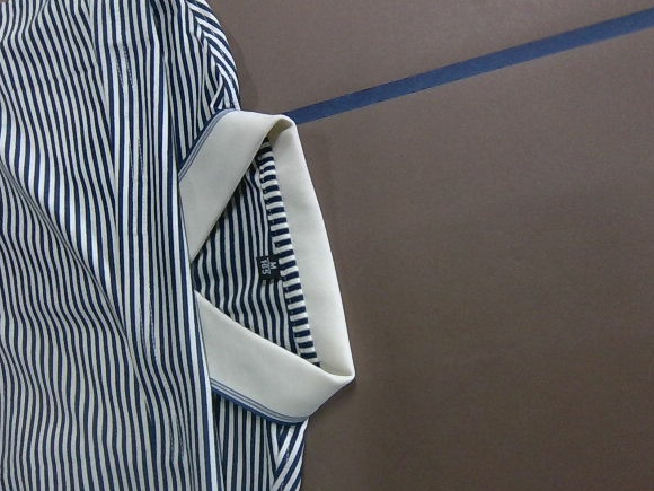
Question: Compare the depth of pixel (580, 455) and pixel (27, 28). Which is farther?
Answer: Pixel (27, 28).

Question: Of the two, pixel (223, 98) and pixel (535, 233), which one is farther back?
Answer: Pixel (223, 98).

Question: Please compare pixel (155, 435) and pixel (601, 417) and say which is nearer to the camera.
Answer: Pixel (601, 417).

Question: Camera distance of pixel (317, 113)?
Answer: Approximately 313 mm.

Question: how far away is pixel (535, 233) from pixel (601, 417)
Answer: Approximately 98 mm.

